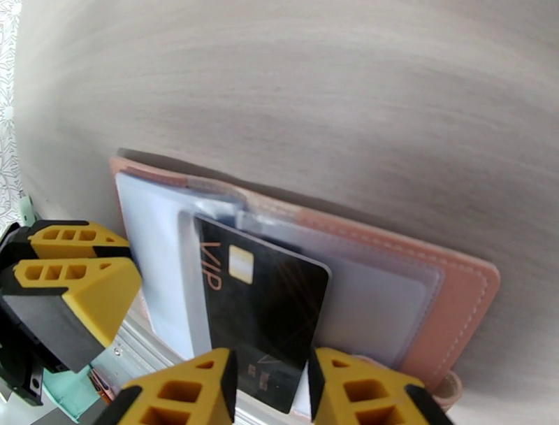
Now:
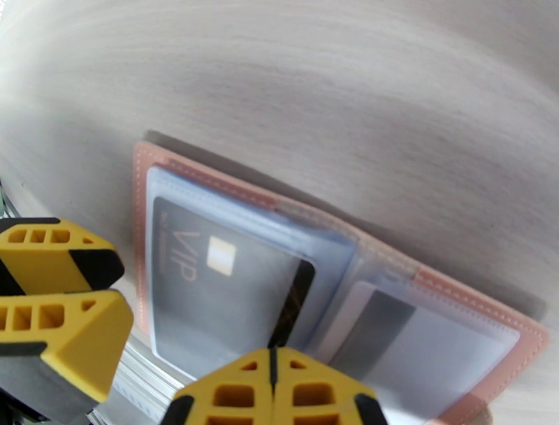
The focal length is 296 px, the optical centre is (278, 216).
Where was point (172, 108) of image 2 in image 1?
[127, 127]
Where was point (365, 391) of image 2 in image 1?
on the gripper
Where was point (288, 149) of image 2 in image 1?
[190, 139]
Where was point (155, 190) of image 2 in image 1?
[123, 188]
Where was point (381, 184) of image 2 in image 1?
[250, 149]
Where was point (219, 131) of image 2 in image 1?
[152, 137]
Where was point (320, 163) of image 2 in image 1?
[209, 144]
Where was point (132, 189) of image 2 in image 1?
[116, 193]
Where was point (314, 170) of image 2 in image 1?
[207, 150]
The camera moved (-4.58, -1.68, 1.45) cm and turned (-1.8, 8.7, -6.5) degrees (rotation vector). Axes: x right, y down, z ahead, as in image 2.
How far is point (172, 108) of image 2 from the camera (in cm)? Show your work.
Match in image 1: (127, 127)
Lens distortion: too large to triangulate
Depth: about 9.1 cm
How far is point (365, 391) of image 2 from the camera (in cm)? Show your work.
Match in image 1: it moves with the camera, so can't triangulate
Depth: about 6.2 cm
